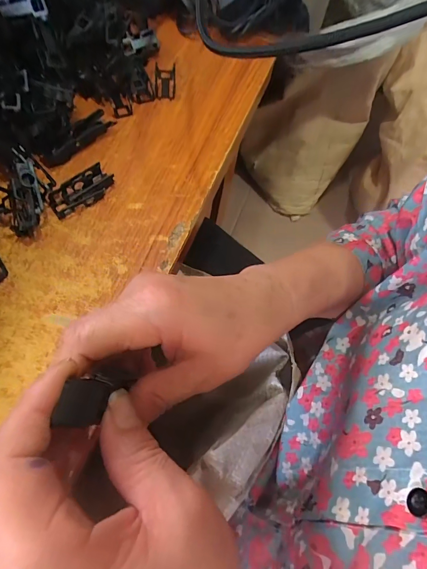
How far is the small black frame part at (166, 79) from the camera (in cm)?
33.9
